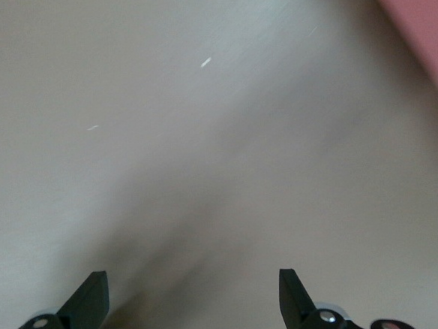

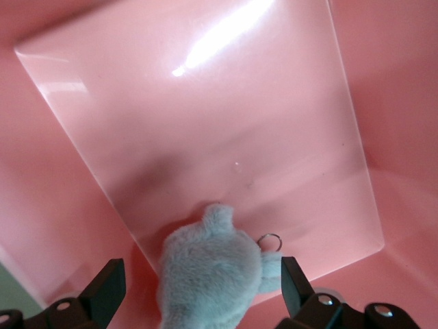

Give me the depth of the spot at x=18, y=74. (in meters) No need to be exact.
Approximately 0.18 metres.
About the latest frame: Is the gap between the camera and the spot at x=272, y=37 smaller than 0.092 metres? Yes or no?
No.
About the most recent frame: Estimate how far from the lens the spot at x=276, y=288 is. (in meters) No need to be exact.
Approximately 0.21 metres.
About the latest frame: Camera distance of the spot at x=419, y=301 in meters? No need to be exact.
Approximately 0.21 metres.
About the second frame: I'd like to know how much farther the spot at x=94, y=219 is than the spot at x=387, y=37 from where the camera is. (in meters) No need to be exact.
Approximately 0.05 metres.
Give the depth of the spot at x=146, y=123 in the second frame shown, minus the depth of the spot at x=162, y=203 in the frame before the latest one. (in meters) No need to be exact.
-0.10 metres.
